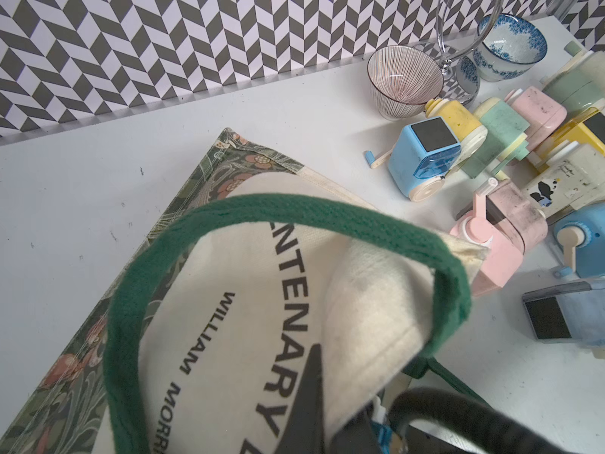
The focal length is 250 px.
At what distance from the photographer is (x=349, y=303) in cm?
8.0

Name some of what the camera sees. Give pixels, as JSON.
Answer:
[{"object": "green strap", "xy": [320, 213]}]

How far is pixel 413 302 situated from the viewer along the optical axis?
78 millimetres

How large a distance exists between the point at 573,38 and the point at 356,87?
0.565m

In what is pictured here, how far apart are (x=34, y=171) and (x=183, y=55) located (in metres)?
0.271

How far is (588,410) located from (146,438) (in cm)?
47.4

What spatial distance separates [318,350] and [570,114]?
544 millimetres

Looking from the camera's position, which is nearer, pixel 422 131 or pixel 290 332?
pixel 290 332

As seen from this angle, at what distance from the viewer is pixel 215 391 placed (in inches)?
4.12

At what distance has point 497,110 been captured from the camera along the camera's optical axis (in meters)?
0.353

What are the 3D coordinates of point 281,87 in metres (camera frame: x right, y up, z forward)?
(-0.037, 0.240, 0.477)

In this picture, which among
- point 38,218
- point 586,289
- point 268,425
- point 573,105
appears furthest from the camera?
point 573,105

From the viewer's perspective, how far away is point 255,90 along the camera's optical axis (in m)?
0.470

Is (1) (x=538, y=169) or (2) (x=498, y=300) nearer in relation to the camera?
(2) (x=498, y=300)

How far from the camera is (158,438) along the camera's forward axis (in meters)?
0.108

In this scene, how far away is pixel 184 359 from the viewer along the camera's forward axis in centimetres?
11.9

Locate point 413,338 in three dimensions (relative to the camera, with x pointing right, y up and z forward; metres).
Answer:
(0.032, -0.030, 0.072)

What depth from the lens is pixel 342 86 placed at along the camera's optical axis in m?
0.494
